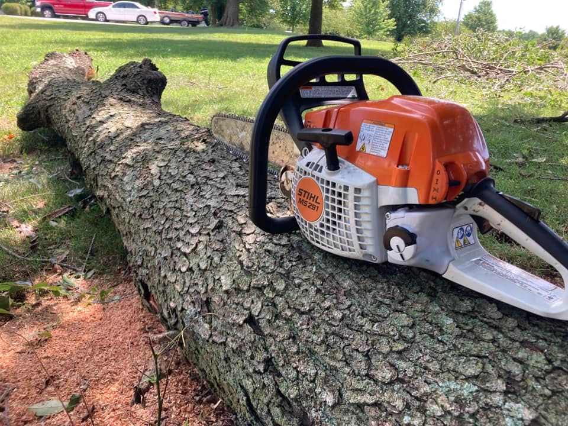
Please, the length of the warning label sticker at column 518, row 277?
103 mm

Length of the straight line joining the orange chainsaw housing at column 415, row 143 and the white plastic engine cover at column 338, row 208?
122 mm

